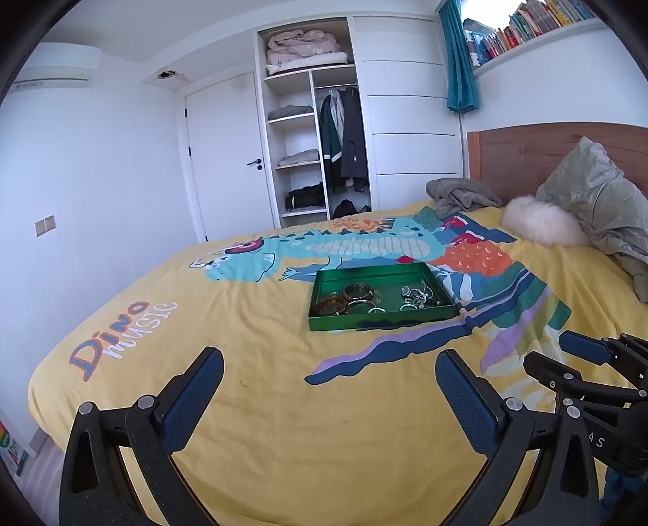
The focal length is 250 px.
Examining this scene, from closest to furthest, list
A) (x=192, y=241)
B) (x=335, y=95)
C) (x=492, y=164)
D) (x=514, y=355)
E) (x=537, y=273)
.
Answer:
1. (x=514, y=355)
2. (x=537, y=273)
3. (x=492, y=164)
4. (x=335, y=95)
5. (x=192, y=241)

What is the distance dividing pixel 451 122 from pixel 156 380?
6.877ft

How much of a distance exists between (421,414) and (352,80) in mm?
2201

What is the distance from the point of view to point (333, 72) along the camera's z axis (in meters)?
1.44

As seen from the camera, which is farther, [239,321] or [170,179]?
[170,179]

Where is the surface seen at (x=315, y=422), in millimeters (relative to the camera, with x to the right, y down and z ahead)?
(-21, 207, 311)

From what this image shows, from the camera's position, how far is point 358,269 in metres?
0.67

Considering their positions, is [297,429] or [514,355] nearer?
[297,429]

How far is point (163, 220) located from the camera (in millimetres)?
1956

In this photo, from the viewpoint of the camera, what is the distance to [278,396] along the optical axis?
0.36 metres

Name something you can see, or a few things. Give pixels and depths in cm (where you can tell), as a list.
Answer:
- green tray (389, 322): 48.4 cm
- wooden headboard (519, 154): 83.5 cm
- grey-green jacket (600, 202)
- yellow dinosaur bedspread (251, 332): 51.3 cm
- open wardrobe (312, 142)
- white fluffy cushion (543, 223)

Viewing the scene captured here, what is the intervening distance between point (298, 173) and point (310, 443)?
7.262 ft

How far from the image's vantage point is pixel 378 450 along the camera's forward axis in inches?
10.07

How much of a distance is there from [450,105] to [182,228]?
2.64m

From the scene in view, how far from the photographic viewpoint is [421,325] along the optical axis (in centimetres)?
47.0

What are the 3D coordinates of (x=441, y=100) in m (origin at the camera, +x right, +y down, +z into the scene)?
(0.812, -1.279, 1.352)

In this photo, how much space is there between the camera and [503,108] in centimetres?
88.3

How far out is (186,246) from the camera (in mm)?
2335
